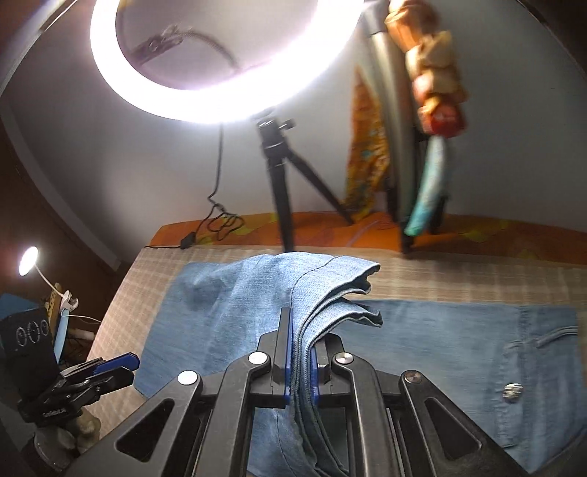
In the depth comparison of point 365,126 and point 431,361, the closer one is point 431,361.
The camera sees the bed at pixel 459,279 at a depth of 230 millimeters.
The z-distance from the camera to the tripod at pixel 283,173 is 249 millimeters.
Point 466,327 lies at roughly 189 millimeters from the camera.
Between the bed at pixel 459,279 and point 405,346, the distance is 112 millimeters.
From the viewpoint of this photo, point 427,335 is 204 millimeters away.
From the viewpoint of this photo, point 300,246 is 351 millimeters away.
